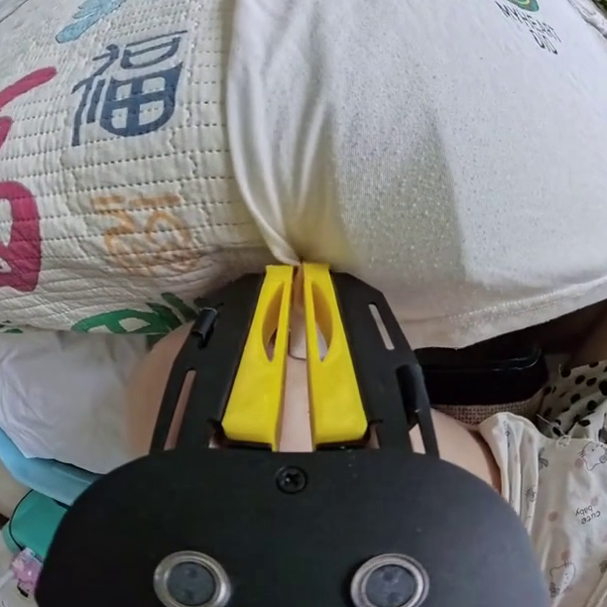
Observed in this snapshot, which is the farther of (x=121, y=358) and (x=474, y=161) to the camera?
(x=121, y=358)

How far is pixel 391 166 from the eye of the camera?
146 millimetres

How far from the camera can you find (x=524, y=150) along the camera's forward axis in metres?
0.15

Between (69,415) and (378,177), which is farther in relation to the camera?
(69,415)

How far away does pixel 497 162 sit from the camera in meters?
0.15

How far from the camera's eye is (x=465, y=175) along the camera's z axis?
0.492 feet

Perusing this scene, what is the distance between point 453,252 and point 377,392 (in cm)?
12.0

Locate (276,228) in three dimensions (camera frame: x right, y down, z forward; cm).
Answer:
(-1.6, -4.5, 16.3)

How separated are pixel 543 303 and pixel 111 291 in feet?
1.17

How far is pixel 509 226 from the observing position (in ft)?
0.51

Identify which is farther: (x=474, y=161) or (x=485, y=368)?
(x=485, y=368)

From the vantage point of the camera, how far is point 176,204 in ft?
0.52

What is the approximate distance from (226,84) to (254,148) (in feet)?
0.18

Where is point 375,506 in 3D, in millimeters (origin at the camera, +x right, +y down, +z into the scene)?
(14, 41, 47)

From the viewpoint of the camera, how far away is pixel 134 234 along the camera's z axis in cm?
16.6

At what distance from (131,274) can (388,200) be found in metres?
0.20

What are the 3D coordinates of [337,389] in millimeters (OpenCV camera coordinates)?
(9, 24, 75)

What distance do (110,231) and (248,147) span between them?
0.369 ft

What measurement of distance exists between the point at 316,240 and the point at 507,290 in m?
0.14

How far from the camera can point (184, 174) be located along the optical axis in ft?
0.49

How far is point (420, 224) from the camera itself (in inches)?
5.94
